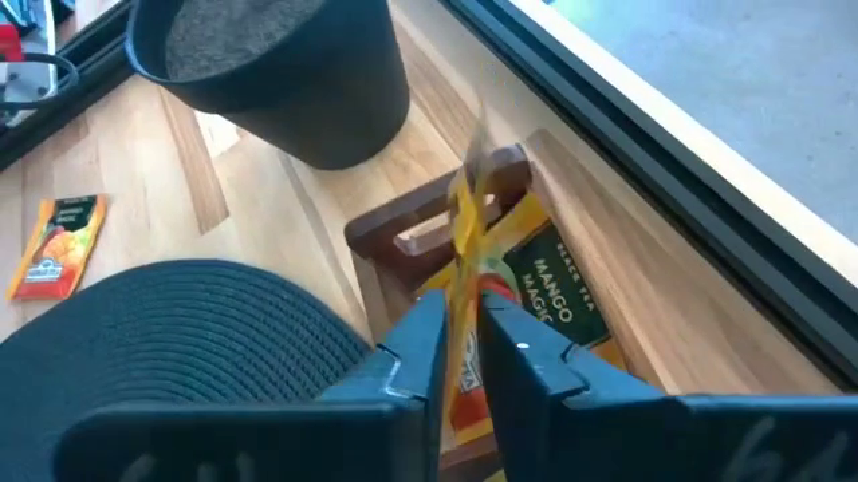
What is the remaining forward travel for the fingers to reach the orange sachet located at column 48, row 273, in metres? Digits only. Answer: 0.179
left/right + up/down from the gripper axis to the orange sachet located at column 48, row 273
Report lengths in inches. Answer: left 10.8; down 2.9
